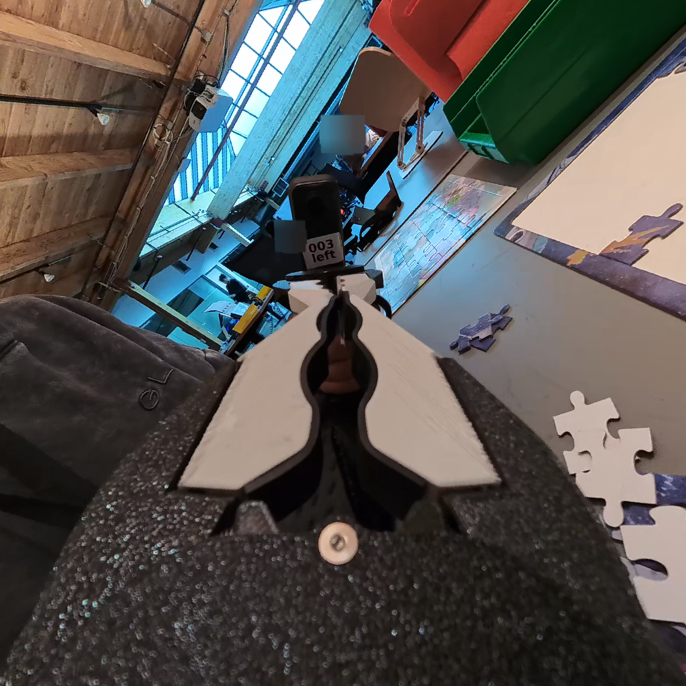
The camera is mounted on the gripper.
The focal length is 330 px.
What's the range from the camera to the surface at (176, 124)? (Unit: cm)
453.4 cm
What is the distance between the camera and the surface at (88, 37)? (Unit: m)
3.026 m
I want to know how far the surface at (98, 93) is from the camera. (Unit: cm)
356.6 cm
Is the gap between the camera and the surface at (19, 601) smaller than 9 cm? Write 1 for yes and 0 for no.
0
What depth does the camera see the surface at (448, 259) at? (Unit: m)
0.406 m
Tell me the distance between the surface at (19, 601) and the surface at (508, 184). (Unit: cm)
56.3 cm
